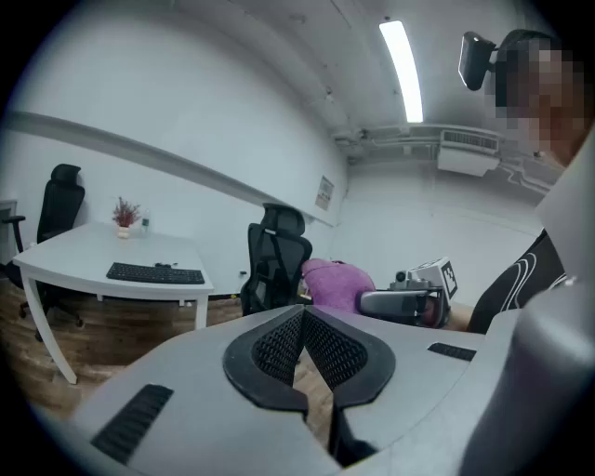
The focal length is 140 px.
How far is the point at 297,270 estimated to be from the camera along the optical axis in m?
0.862

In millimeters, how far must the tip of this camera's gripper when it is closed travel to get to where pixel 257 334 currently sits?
56

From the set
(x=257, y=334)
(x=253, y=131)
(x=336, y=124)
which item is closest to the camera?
(x=257, y=334)

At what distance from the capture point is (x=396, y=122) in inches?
61.48

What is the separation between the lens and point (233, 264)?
1682 millimetres

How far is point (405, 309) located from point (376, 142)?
2958 mm

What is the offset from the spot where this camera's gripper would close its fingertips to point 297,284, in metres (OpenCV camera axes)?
(-0.031, 0.246, 0.772)

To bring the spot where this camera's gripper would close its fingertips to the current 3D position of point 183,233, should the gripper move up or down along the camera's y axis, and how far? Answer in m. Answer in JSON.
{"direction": "up", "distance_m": 0.094}

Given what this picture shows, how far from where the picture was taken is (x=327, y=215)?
2735 millimetres

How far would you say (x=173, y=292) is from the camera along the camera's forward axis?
0.448 meters

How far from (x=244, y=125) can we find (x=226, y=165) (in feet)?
1.676

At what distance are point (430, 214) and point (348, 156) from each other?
6.796ft

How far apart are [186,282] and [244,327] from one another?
67.6 cm

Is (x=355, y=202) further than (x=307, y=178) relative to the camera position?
Yes

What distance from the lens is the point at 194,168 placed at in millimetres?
1124

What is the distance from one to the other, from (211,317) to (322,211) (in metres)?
2.331

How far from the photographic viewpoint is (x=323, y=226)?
2.780 m

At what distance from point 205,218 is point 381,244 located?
2767mm

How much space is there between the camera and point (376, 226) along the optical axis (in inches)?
99.59

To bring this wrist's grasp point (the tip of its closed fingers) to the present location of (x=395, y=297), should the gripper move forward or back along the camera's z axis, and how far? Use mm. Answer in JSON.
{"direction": "forward", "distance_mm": 30}

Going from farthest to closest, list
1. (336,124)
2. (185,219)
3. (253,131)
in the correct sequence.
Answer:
(336,124) → (253,131) → (185,219)

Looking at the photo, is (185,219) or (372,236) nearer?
(185,219)

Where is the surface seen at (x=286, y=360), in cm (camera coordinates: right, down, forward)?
(-0.9, 8.2, 7.6)

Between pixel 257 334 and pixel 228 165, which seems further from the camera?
pixel 228 165

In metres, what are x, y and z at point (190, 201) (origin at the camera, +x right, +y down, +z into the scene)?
(-1.102, -0.365, 1.171)

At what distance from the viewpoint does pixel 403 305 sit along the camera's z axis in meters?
0.138

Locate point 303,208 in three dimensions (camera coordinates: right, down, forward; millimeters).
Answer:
(46, -461, 2193)
